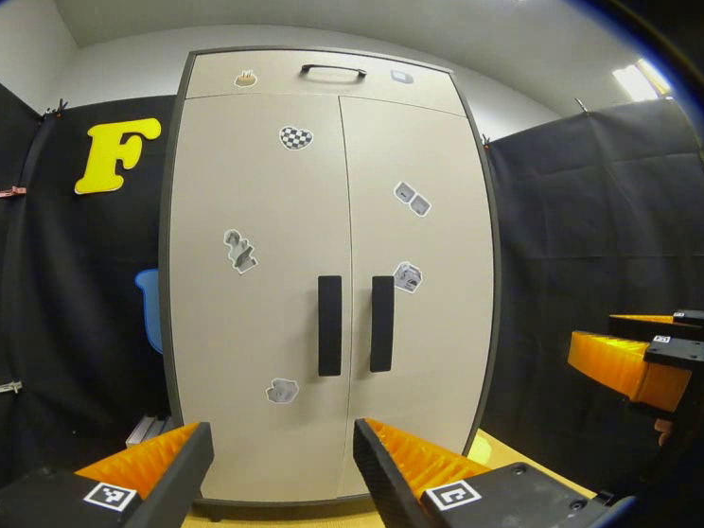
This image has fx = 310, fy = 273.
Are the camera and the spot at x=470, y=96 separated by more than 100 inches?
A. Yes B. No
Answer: B
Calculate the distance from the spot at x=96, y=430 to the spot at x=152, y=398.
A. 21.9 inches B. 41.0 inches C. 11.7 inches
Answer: C
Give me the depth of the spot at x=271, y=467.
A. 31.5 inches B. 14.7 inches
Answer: B
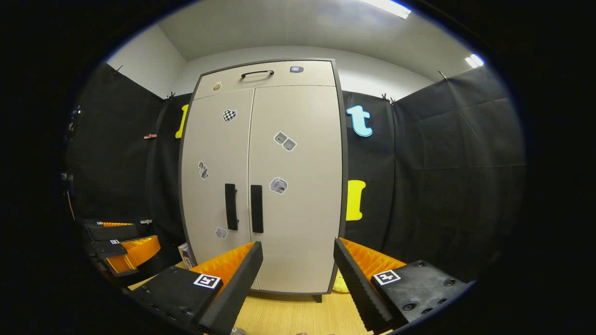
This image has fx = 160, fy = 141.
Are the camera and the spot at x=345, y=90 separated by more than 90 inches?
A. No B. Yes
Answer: A
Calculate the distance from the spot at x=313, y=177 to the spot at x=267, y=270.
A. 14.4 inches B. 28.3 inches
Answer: A
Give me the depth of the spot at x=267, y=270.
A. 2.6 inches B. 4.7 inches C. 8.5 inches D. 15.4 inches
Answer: D
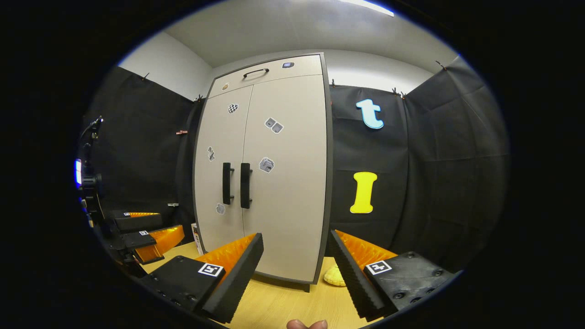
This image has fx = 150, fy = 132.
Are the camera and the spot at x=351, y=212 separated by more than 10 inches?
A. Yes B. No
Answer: A
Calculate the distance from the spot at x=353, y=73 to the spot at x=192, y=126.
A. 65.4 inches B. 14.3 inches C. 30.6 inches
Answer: A
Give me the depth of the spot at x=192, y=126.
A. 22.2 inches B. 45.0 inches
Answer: B
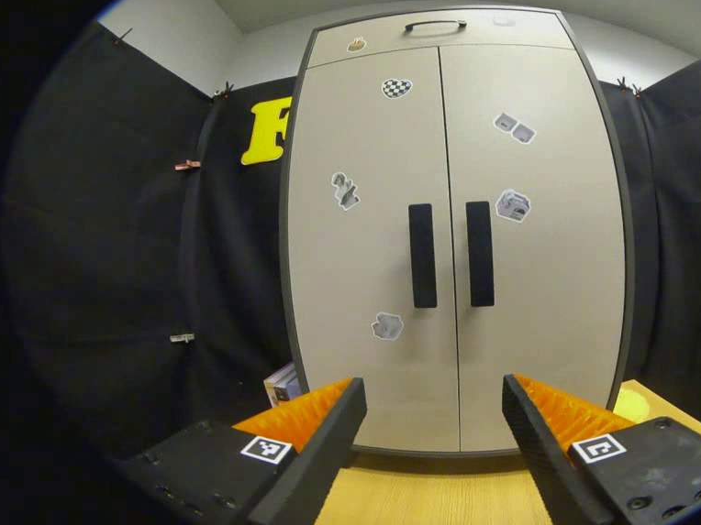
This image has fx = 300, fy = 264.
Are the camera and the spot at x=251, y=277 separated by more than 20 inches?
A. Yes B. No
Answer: A
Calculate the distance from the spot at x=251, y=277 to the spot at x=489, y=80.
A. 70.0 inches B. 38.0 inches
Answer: B
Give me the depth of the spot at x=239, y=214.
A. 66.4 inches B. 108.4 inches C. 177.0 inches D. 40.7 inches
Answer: D
